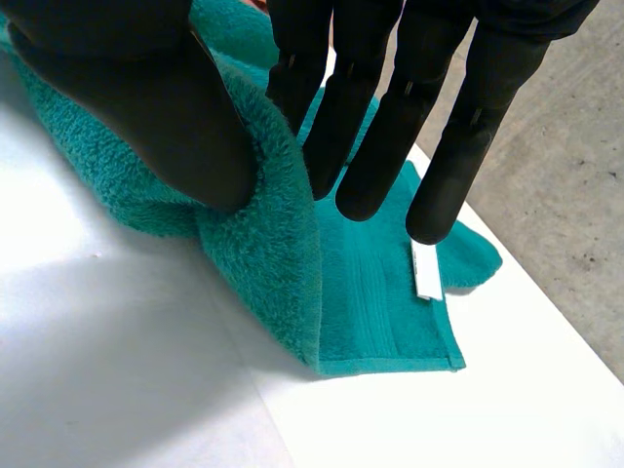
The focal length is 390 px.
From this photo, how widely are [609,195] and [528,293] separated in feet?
0.563

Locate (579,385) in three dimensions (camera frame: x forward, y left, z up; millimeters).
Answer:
(399, -284, -163)

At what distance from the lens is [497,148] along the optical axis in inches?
23.48

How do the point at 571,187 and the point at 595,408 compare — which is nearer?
the point at 595,408

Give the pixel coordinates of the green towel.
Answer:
(370, 293)

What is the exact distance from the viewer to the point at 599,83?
20.17 inches

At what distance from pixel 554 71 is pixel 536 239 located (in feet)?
0.794

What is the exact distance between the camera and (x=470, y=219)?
0.593m

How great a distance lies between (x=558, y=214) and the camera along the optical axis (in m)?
0.551

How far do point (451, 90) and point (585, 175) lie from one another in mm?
239

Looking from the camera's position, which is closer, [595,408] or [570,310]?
[595,408]

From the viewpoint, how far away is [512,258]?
578 mm

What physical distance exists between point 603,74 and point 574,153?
0.347ft

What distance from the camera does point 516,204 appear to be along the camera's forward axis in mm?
585

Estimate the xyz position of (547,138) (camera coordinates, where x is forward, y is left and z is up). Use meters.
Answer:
(0.553, -0.347, 0.134)

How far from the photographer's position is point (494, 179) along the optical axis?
60.2cm

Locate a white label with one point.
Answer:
(426, 270)

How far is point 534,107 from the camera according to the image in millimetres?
562

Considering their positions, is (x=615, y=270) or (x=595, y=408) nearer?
(x=595, y=408)
